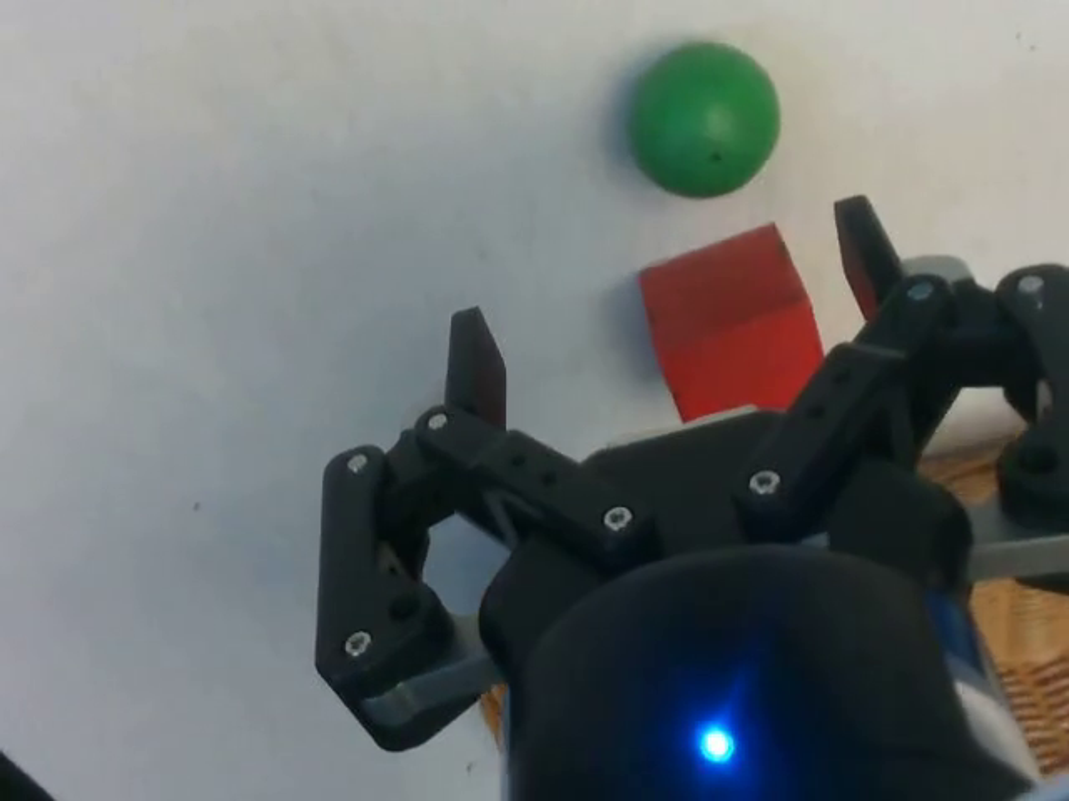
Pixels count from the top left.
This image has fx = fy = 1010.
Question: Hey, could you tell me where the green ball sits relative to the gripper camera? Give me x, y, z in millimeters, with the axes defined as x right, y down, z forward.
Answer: (45, -82, 280)

